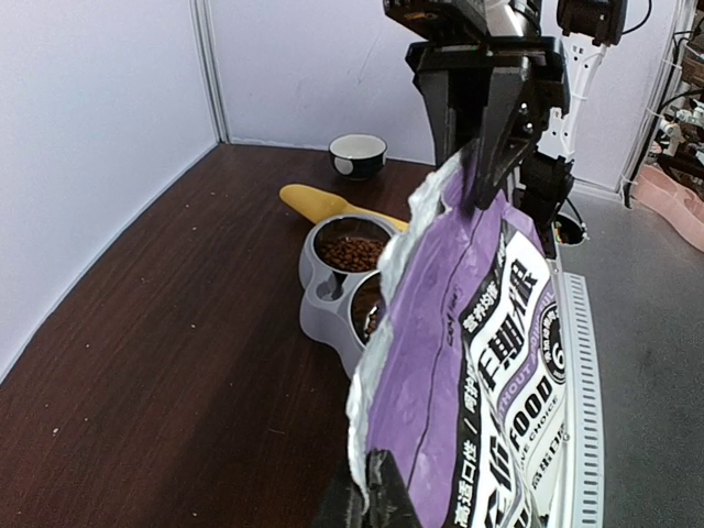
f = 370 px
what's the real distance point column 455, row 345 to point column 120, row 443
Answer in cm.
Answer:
41 cm
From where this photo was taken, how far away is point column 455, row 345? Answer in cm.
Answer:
17 cm
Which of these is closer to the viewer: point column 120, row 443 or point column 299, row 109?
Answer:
point column 120, row 443
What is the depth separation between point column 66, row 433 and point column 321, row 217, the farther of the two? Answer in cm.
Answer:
24 cm
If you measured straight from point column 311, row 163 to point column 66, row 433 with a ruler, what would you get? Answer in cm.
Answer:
67 cm
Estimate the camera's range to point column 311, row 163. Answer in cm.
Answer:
77 cm
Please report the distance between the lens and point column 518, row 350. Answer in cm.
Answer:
21 cm
